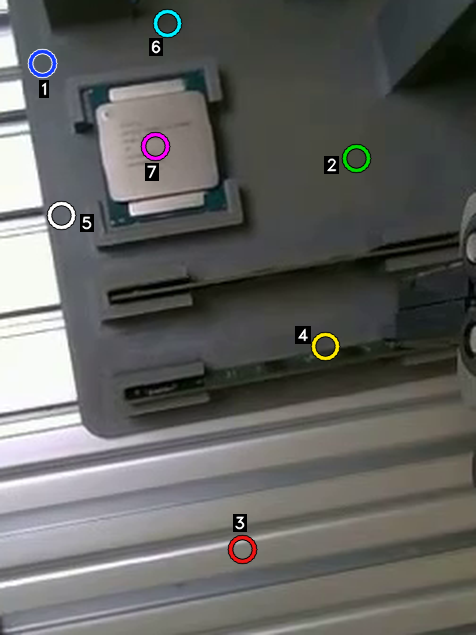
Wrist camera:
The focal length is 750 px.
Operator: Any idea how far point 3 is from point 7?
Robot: About 16.5 cm.
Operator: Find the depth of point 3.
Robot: Point 3 sits about 30.5 cm away.
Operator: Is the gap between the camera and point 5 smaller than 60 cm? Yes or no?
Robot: yes
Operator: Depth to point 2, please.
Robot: It's about 30.6 cm away.
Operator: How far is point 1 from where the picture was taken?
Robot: It's 29.6 cm away.
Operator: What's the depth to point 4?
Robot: It's about 30.0 cm away.
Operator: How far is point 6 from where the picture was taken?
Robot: It's roughly 30.1 cm from the lens.
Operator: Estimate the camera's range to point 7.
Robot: The depth is 28.3 cm.
